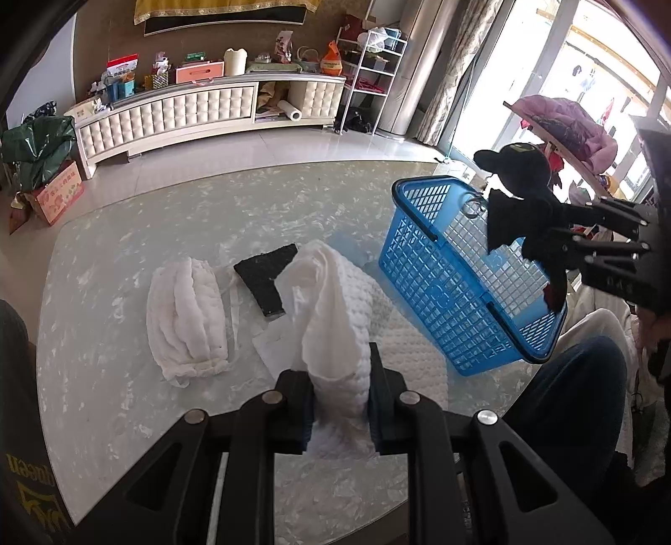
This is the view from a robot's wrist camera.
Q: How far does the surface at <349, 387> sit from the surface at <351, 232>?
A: About 13.2 in, straight-line.
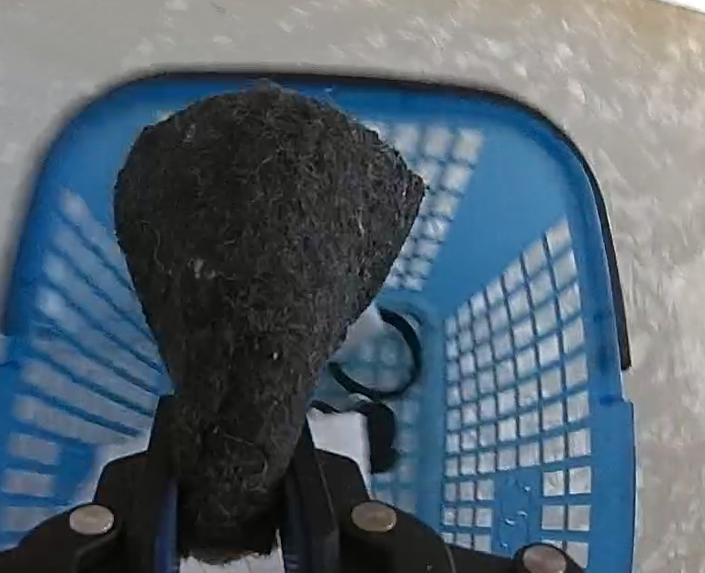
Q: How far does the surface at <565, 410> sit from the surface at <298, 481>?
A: About 4.1 in, straight-line.
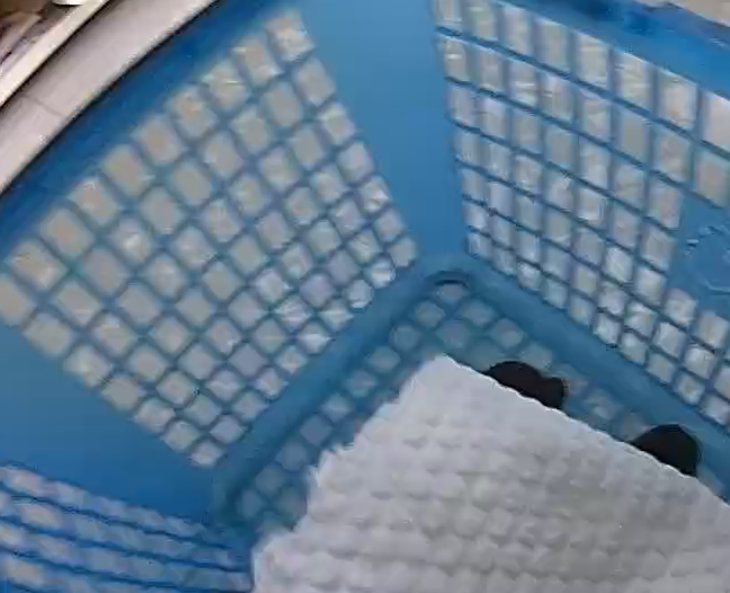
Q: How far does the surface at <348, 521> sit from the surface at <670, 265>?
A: About 4.3 in, straight-line.
